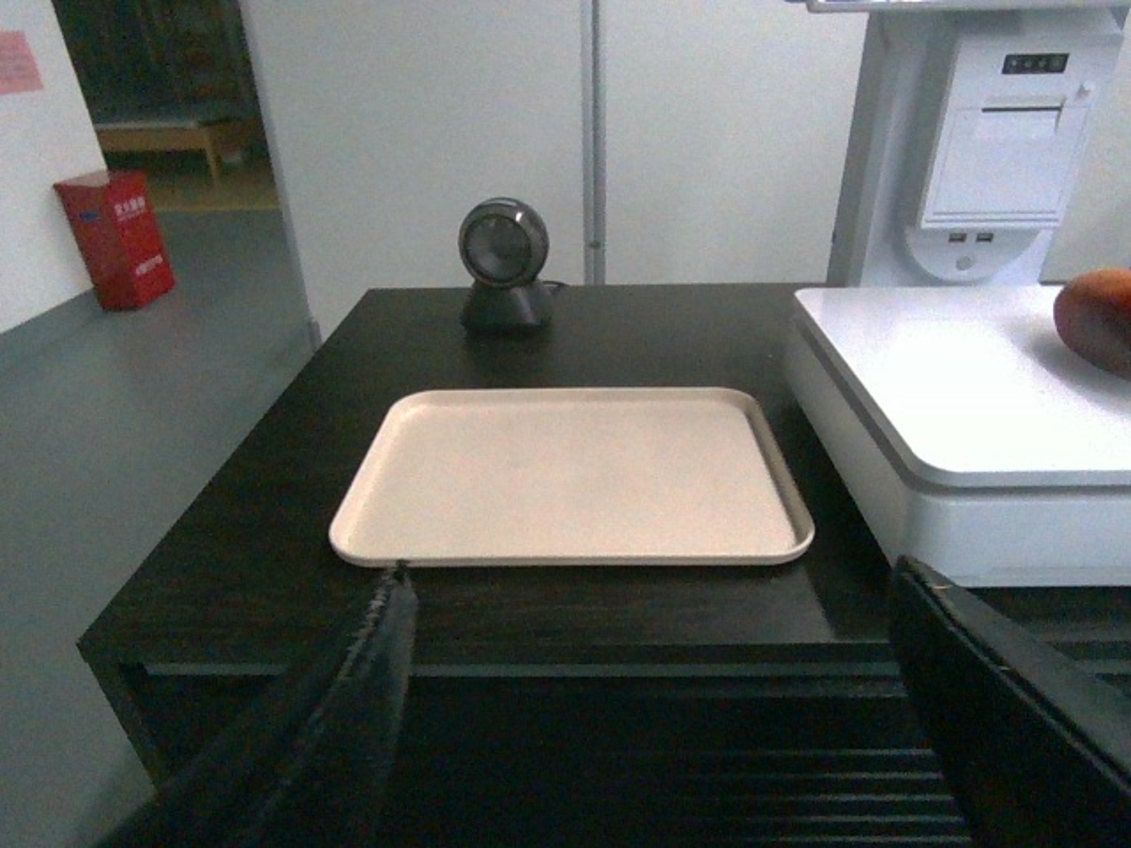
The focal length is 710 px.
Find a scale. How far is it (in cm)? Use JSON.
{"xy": [995, 499], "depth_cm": 35.5}
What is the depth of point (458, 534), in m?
0.453
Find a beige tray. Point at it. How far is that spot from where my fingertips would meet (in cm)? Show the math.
Where the fingertips would meet: pixel (645, 597), depth ≈ 10.0 cm
Beige tray: pixel (523, 476), depth ≈ 51.0 cm
Forward = object depth − fingertip depth = 51.0 − 10.0 = 41.0 cm
Right of the fingertips ≈ -5.2 cm
Down from the fingertips ≈ 0.5 cm
Total distance = √(forward² + right² + down²) = √(41.0² + (-5.2)² + 0.5²) = 41.3 cm
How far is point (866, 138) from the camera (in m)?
0.633
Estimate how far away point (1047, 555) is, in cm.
36.5
